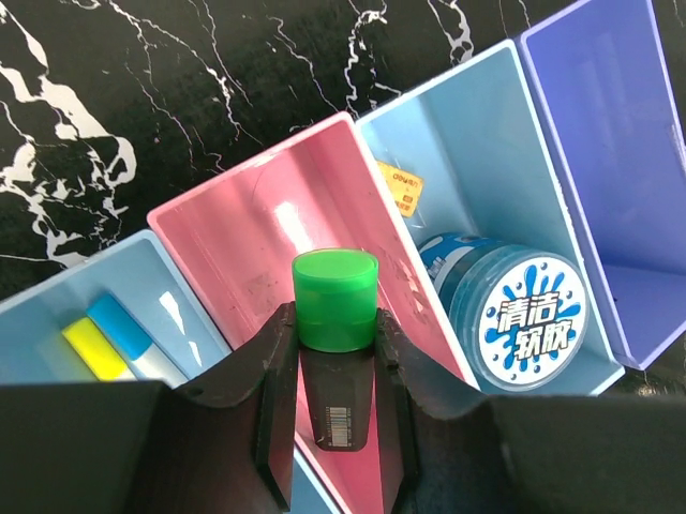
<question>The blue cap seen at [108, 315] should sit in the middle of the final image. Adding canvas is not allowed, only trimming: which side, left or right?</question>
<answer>right</answer>
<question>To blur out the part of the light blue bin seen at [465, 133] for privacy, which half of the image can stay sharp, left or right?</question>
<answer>left</answer>
